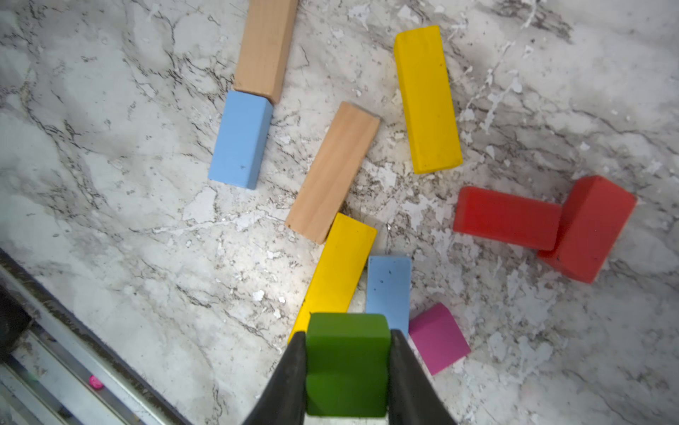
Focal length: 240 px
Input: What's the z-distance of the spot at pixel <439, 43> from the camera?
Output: 16.2 cm
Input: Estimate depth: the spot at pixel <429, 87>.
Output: 16.1 cm
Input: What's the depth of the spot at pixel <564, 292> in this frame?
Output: 16.7 cm
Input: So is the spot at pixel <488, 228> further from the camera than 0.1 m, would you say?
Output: yes
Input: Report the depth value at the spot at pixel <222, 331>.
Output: 17.6 cm
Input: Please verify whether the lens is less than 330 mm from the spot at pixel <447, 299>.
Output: yes
